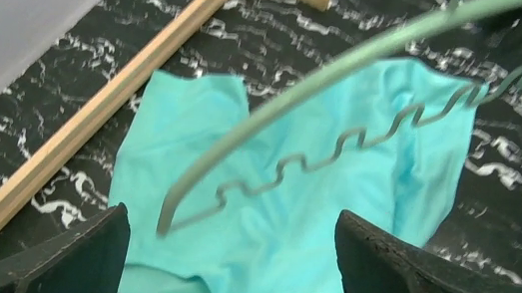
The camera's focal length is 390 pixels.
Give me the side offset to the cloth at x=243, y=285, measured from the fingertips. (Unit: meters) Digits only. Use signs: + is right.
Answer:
+0.010
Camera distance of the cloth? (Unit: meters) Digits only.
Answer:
0.389
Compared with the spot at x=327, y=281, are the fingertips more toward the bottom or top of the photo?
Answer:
top
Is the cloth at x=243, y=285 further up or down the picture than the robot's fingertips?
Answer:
down
